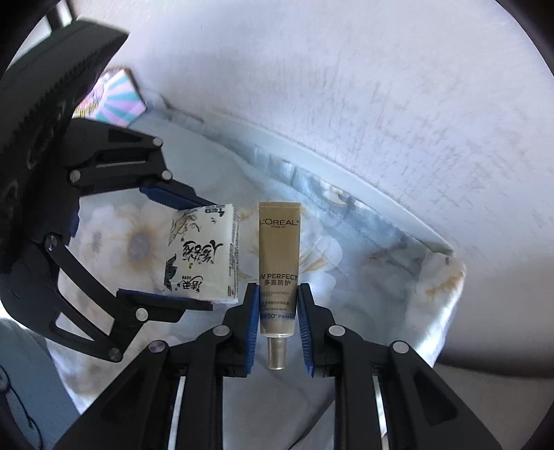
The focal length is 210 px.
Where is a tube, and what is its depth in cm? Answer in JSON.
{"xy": [279, 217], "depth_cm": 11.5}
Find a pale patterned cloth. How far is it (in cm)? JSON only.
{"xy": [383, 285], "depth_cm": 16.1}
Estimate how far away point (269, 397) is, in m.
0.139
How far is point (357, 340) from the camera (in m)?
0.067
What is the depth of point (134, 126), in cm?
27.0
